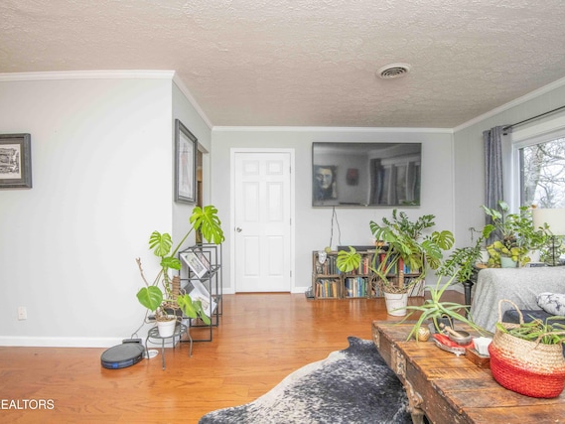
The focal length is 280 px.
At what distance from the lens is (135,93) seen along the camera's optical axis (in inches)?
96.3

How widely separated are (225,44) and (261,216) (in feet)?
7.90

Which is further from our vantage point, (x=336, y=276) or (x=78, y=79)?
(x=336, y=276)

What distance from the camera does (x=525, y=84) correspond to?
271 centimetres

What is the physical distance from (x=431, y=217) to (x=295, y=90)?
237cm

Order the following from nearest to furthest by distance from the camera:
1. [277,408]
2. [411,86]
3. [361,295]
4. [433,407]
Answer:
[433,407] < [277,408] < [411,86] < [361,295]

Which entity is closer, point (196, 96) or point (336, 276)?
point (196, 96)

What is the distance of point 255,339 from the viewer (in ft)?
8.32

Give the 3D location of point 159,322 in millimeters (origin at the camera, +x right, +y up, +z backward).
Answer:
(-946, -847, -2164)

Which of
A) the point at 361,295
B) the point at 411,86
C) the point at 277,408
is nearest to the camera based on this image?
the point at 277,408

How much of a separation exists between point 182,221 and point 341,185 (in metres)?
2.21

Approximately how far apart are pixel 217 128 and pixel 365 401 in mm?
3572

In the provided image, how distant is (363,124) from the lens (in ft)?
12.8

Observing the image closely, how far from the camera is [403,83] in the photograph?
8.78 feet

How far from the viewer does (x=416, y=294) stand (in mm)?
3871

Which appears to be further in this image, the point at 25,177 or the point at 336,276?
the point at 336,276

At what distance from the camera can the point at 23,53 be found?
6.93ft

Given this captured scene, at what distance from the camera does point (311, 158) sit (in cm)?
404

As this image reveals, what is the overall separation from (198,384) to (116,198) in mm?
1652

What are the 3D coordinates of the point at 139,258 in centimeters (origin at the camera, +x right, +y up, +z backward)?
(-122, -40, -240)

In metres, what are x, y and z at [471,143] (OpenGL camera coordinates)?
(2.53, 0.92, -3.80)

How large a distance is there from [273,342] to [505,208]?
2.62m

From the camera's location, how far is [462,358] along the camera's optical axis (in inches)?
48.9
